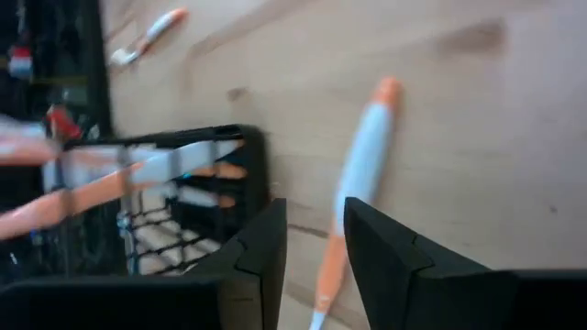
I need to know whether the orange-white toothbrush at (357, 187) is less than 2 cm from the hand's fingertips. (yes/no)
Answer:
No
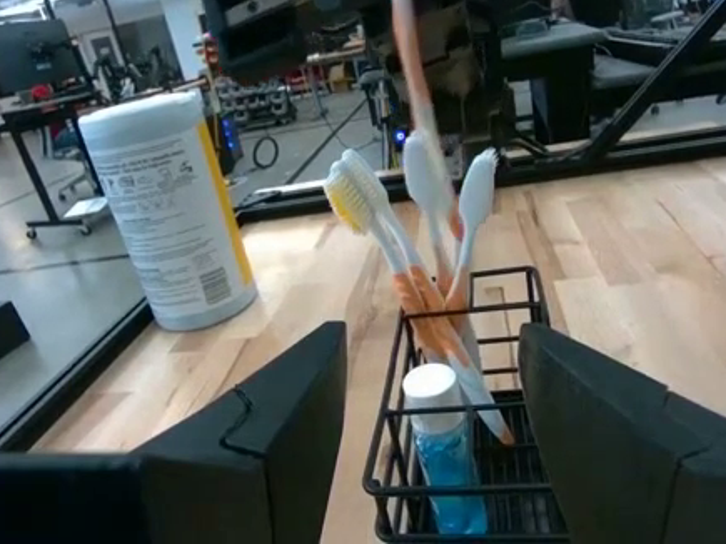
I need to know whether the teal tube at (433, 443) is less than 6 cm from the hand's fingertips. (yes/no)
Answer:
No
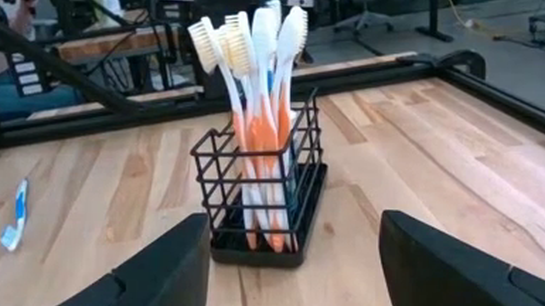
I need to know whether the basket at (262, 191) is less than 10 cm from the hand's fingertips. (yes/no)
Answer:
No
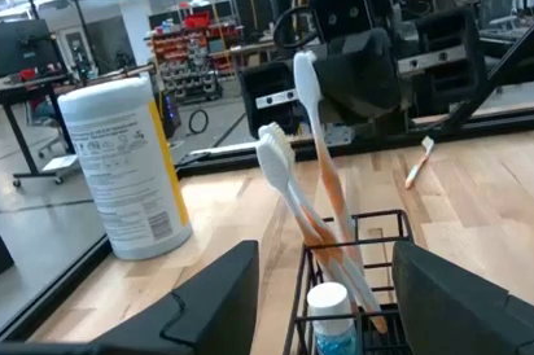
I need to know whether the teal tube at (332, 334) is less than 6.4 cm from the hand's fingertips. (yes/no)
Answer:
No
